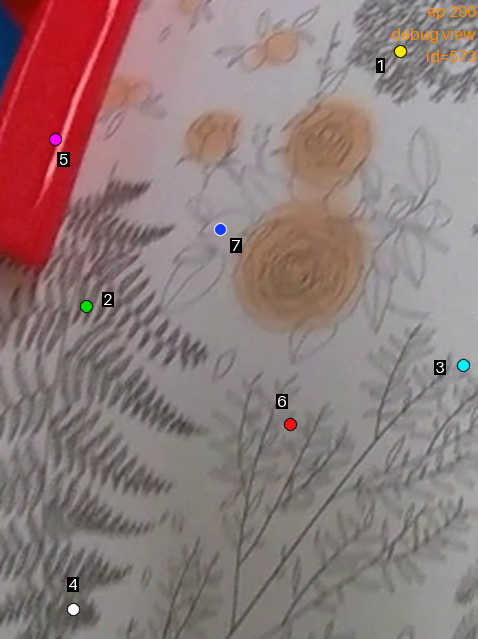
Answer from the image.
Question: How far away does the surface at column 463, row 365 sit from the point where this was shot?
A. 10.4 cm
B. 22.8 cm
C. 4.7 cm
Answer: B.

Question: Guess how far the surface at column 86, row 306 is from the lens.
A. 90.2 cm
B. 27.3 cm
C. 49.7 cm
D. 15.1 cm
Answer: B.

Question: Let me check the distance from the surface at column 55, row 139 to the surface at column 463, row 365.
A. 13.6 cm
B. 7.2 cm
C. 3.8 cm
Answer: A.

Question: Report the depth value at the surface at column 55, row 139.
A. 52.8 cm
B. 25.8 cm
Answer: B.

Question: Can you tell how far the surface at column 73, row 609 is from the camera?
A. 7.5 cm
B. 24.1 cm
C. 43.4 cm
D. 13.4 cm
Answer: B.

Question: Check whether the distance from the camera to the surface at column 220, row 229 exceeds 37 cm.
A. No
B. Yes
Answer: A.

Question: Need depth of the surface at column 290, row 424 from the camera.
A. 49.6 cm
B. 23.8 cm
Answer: B.

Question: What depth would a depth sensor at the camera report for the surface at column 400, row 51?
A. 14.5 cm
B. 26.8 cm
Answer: B.

